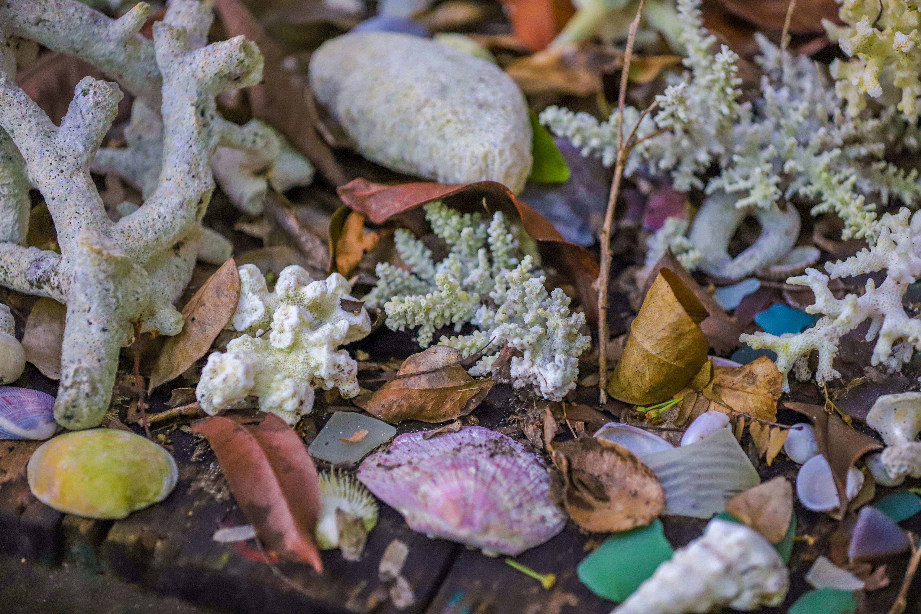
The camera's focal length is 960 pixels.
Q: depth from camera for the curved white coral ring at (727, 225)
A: ~359 mm
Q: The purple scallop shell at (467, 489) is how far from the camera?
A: ~258 mm
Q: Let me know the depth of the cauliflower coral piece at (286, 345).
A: ~281 mm
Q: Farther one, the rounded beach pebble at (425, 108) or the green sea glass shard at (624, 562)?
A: the rounded beach pebble
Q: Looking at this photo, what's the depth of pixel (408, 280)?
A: ~324 mm
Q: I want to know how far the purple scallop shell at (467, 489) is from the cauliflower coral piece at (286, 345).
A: ~69 mm
